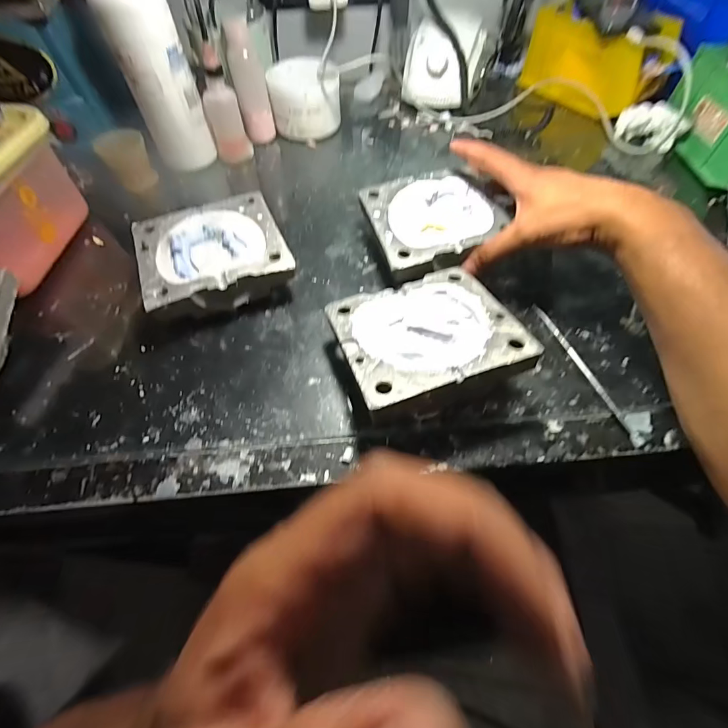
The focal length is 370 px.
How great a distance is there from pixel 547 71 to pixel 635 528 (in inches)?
35.15

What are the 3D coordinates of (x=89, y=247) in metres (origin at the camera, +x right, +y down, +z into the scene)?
(-0.299, -0.126, 0.404)

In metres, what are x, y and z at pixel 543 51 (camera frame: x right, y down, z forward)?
(0.258, -0.449, 0.534)

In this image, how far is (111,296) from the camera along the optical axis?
365 mm

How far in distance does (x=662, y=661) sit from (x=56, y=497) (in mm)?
1059

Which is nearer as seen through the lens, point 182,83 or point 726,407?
point 726,407

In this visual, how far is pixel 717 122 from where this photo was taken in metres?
0.44

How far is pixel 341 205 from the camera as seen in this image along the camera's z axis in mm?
441

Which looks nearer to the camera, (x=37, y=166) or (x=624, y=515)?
(x=37, y=166)

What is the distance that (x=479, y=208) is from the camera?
36.4 cm

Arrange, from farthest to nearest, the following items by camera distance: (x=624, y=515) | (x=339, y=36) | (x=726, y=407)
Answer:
(x=624, y=515), (x=339, y=36), (x=726, y=407)

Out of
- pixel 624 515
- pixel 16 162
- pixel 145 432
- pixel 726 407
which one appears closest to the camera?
pixel 726 407

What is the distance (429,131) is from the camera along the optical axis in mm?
515

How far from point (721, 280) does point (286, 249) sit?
315 mm

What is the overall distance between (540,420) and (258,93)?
49.3cm

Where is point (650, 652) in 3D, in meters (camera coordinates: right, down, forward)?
(0.581, 0.587, 0.756)

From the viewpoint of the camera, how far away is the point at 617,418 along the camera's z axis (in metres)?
0.29

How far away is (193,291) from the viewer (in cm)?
31.3

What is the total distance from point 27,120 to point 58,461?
0.31 m

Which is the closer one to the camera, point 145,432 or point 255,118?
point 145,432

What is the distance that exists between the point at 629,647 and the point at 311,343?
3.216 feet

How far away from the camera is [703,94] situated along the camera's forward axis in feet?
1.48

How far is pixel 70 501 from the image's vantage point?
0.881 ft
